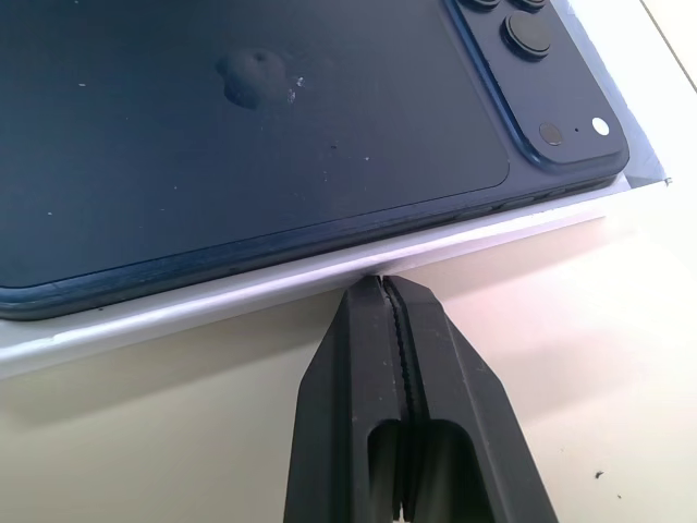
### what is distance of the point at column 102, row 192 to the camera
It's 7.5 cm away.

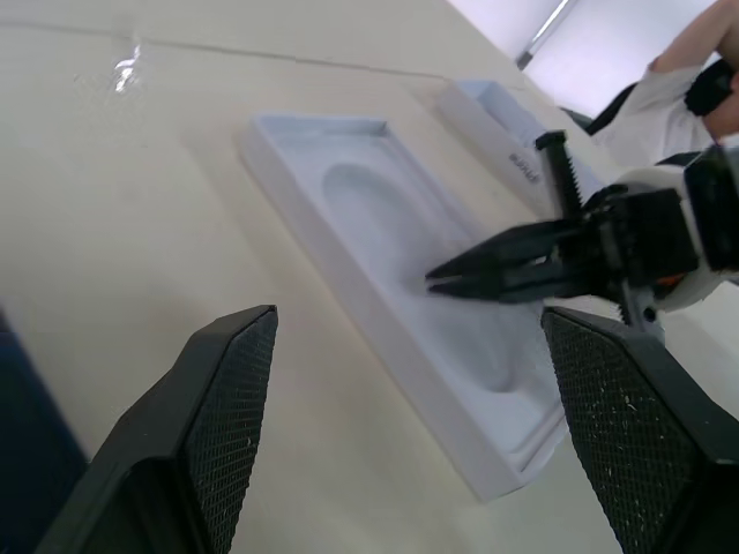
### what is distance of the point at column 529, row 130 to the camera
It's 41.6 cm away.

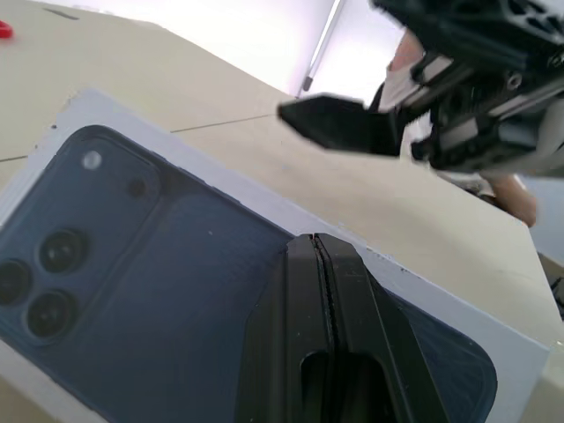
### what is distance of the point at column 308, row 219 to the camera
It's 10.9 cm away.

